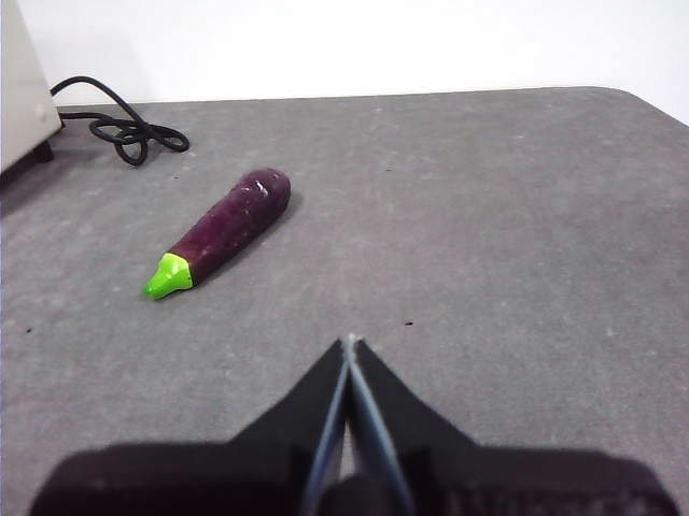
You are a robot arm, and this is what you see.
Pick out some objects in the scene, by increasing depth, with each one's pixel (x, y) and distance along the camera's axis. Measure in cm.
purple eggplant: [259, 198]; 39.1 cm
white appliance: [29, 115]; 50.9 cm
black power cord: [136, 130]; 55.0 cm

